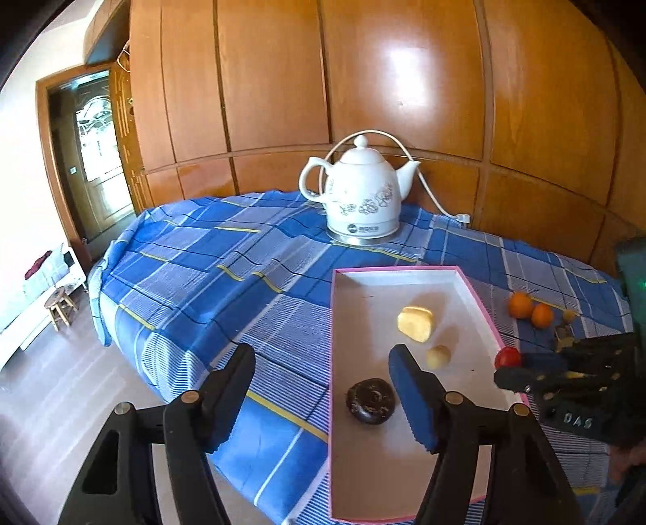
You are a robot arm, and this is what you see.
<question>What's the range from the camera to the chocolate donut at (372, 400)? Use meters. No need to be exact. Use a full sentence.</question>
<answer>The chocolate donut at (372, 400) has a depth from the camera of 0.19 meters.</answer>
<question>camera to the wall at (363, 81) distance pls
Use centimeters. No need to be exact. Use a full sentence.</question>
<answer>The camera is separated from the wall at (363, 81) by 44 centimeters.</answer>
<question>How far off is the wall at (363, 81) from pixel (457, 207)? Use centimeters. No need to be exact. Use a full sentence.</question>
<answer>Measured in 3D, the distance from pixel (457, 207) to the wall at (363, 81) is 38 centimeters.</answer>
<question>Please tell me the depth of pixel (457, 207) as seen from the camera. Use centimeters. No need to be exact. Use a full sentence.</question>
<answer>Seen from the camera, pixel (457, 207) lies at a depth of 52 centimeters.</answer>
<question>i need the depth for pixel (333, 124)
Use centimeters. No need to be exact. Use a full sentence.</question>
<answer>The distance between the lens and pixel (333, 124) is 55 centimeters.</answer>
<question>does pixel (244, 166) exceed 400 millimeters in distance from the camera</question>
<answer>yes</answer>
